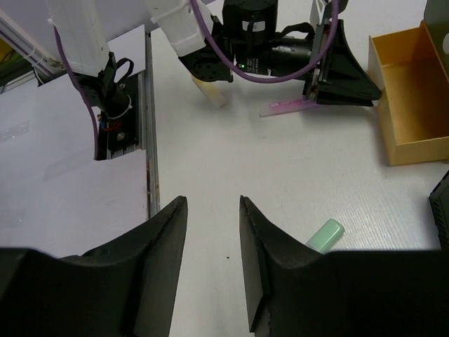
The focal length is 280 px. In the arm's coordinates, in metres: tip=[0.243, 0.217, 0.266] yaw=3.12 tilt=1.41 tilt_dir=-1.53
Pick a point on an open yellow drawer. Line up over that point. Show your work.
Open yellow drawer: at (407, 98)
Going straight down, the gripper lands at: (281, 275)
Error right in the image: about 0.210 m
Error up in the image: about 0.237 m
Image right, in the arm's axes = (cos(yaw), sin(yaw)) = (cos(3.12), sin(3.12)) = (-1.000, 0.022)
Image up, in the arm's axes = (-sin(yaw), cos(yaw)) = (-0.022, -1.000)
Move = error right * image right + error up * image up = 0.210 * (-1.000, 0.022) + 0.237 * (-0.022, -1.000) = (-0.215, -0.232) m
New position = tip + move = (0.243, 0.217) + (-0.215, -0.232) = (0.028, -0.015) m
Length of the move = sqrt((-0.215)^2 + (-0.232)^2) = 0.316 m
Lined up before the move (within 0.02 m)? 0.316 >= 0.02, so no
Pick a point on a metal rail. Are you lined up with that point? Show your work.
Metal rail: at (149, 140)
Going straight down, the gripper lands at: (281, 275)
Error right in the image: about -0.241 m
Error up in the image: about 0.268 m
Image right, in the arm's axes = (cos(yaw), sin(yaw)) = (cos(3.12), sin(3.12)) = (-1.000, 0.022)
Image up, in the arm's axes = (-sin(yaw), cos(yaw)) = (-0.022, -1.000)
Move = error right * image right + error up * image up = -0.241 * (-1.000, 0.022) + 0.268 * (-0.022, -1.000) = (0.235, -0.273) m
New position = tip + move = (0.243, 0.217) + (0.235, -0.273) = (0.478, -0.056) m
Length of the move = sqrt(0.235^2 + (-0.273)^2) = 0.360 m
Lined up (within 0.02 m)? 0.360 >= 0.02, so no
